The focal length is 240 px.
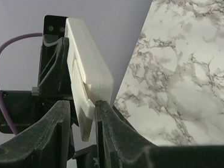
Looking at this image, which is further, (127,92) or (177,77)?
(127,92)

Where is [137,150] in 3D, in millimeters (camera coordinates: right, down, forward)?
(8, 20, 75)

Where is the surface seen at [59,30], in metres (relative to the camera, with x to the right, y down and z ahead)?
(-0.082, -0.083, 0.364)

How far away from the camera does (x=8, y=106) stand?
1.130 feet

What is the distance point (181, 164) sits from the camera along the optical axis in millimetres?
34

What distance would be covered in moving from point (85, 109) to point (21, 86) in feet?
1.94

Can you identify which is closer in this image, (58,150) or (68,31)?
(58,150)

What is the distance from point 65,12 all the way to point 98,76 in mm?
564

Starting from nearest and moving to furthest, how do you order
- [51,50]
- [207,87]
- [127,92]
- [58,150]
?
1. [58,150]
2. [51,50]
3. [207,87]
4. [127,92]

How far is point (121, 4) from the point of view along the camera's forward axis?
0.71 metres

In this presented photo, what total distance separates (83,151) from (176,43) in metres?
0.32

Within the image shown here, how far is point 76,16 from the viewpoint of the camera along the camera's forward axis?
67.8cm

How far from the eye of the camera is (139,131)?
1.953ft

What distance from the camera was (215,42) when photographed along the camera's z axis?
0.45 m

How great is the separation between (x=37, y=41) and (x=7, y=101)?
354 mm

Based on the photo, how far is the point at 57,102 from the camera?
0.14 metres

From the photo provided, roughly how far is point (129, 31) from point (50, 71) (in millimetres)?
529

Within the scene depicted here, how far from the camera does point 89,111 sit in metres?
0.15

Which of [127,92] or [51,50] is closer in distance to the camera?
[51,50]

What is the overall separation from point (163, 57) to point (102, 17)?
0.778ft

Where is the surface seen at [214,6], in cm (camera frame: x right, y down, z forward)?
(19.8, -15.1, 47.3)

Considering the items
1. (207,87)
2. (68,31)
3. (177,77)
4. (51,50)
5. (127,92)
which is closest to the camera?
(68,31)

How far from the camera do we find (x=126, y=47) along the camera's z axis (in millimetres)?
760
